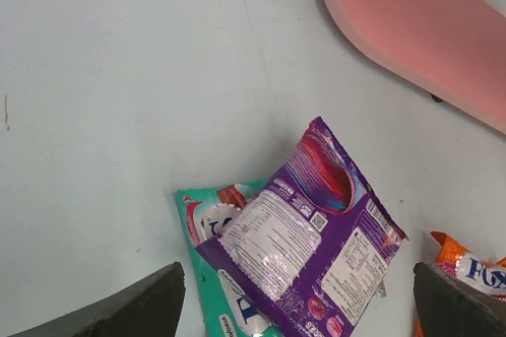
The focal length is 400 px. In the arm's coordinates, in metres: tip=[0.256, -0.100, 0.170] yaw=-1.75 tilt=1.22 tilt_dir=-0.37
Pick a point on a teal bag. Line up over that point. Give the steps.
Teal bag: pixel (218, 306)
Where the gripper would land: (200, 303)
Offset right in the picture: about 0.012 m
Offset up in the picture: about -0.002 m
Picture right, in the arm's axes = (cos(yaw), sin(yaw)) = (cos(-1.75), sin(-1.75)) = (-0.178, -0.984)
Picture up, in the arm's axes = (-sin(yaw), cos(yaw)) = (0.984, -0.178)
Move = offset right * picture right + offset up * picture up = 0.012 * (-0.178, -0.984) + (-0.002) * (0.984, -0.178) = (-0.004, -0.011) m
Goal = tip + move = (0.256, -0.100) + (-0.004, -0.011) = (0.252, -0.111) m
Distance to move = sqrt((-0.004)^2 + (-0.011)^2) = 0.012 m
Lined up before moving (within 0.02 m)? 0.012 < 0.02, so yes
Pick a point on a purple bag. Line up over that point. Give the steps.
Purple bag: pixel (308, 241)
Where the gripper would land: (200, 303)
Offset right in the picture: about 0.063 m
Offset up in the picture: about 0.042 m
Picture right, in the arm's axes = (cos(yaw), sin(yaw)) = (cos(-1.75), sin(-1.75)) = (-0.178, -0.984)
Picture up, in the arm's axes = (-sin(yaw), cos(yaw)) = (0.984, -0.178)
Move = offset right * picture right + offset up * picture up = 0.063 * (-0.178, -0.984) + 0.042 * (0.984, -0.178) = (0.030, -0.069) m
Goal = tip + move = (0.256, -0.100) + (0.030, -0.069) = (0.286, -0.169) m
Distance to move = sqrt(0.030^2 + (-0.069)^2) = 0.075 m
Lined up before moving (within 0.02 m)? 0.075 >= 0.02, so no
